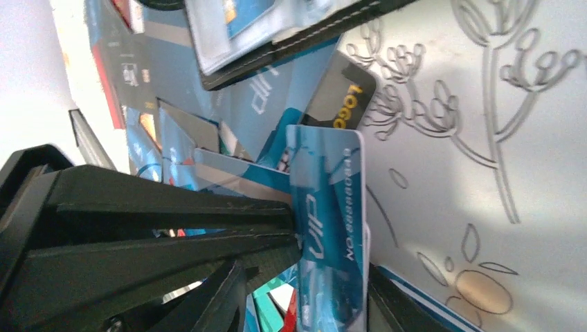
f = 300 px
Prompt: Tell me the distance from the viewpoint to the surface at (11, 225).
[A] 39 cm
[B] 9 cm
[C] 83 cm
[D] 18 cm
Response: [B] 9 cm

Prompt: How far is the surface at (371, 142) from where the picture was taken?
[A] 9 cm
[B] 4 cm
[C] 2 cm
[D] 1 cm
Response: [A] 9 cm

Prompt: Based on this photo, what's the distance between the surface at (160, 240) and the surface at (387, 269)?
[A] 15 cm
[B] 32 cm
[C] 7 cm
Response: [C] 7 cm

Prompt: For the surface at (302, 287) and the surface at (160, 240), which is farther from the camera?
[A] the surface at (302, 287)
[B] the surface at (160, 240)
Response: [A] the surface at (302, 287)

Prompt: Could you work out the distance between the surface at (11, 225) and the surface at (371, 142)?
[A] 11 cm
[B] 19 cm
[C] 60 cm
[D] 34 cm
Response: [A] 11 cm

